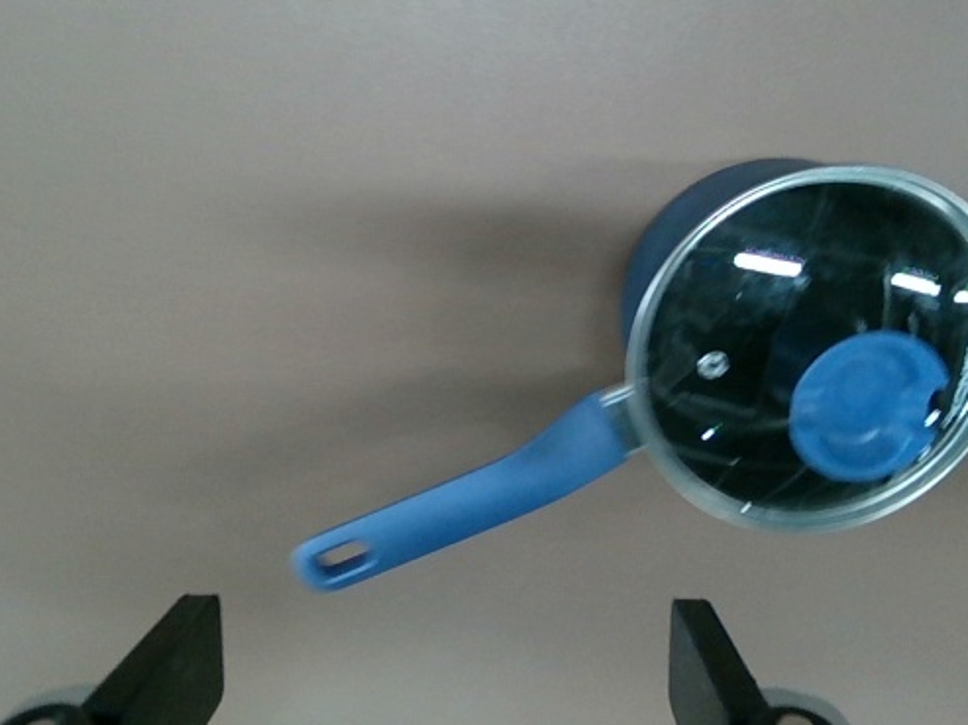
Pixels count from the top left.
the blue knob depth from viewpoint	0.296 m
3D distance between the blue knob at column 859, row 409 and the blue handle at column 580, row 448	0.119 m
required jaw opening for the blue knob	0.051 m
